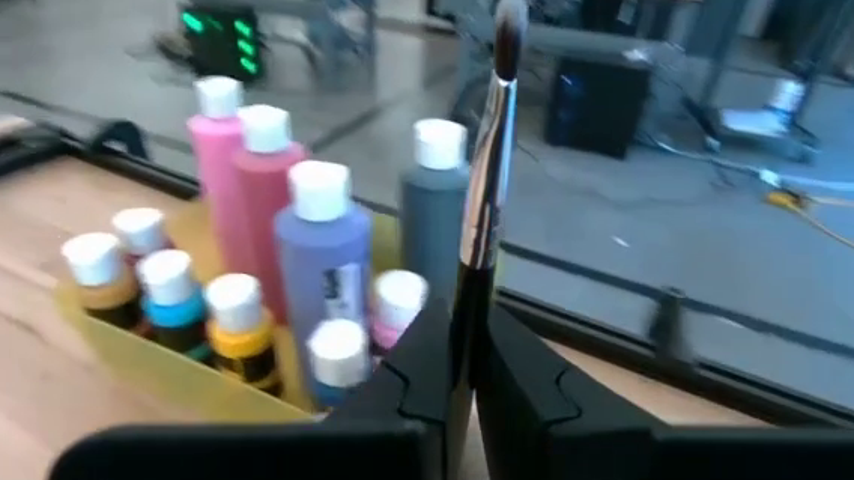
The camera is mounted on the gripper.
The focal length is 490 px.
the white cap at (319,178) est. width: 2.8 centimetres
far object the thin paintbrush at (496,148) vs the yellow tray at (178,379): the yellow tray
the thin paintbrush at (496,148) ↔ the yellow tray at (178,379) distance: 27.4 centimetres
